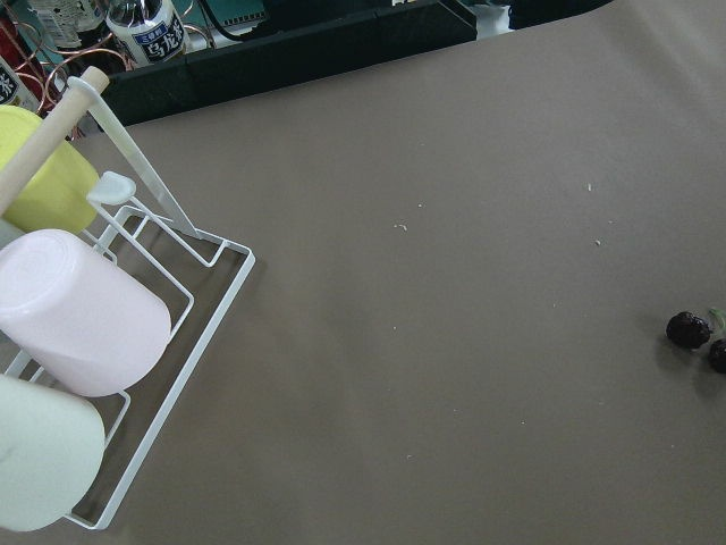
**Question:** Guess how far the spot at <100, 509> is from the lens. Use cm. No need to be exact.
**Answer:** 36 cm.

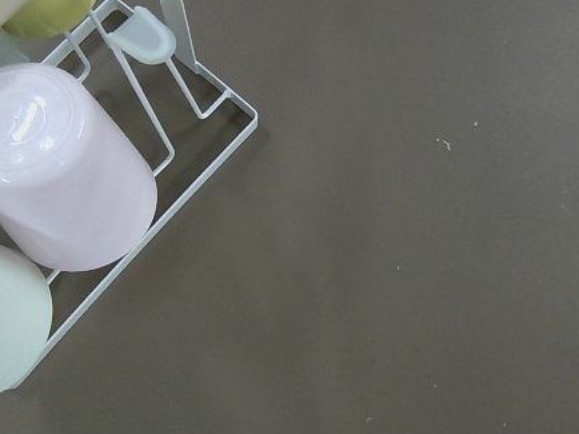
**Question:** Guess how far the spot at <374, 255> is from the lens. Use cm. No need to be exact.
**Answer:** 39 cm.

